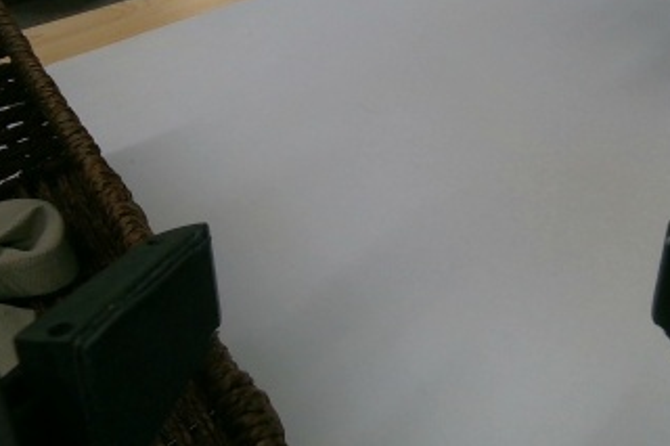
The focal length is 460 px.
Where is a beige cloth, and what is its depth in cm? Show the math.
Location: (9, 258)
Opposite edges: (10, 202), (10, 296)
Size in the image = 296 − 202 = 94 px
Actual size ≈ 4.3 cm
Depth = focal length × actual size ÷ size in the image = 460 × 4.3 ÷ 94 = 21.0 cm
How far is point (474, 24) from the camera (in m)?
0.42
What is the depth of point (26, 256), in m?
0.20
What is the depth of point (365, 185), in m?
0.29
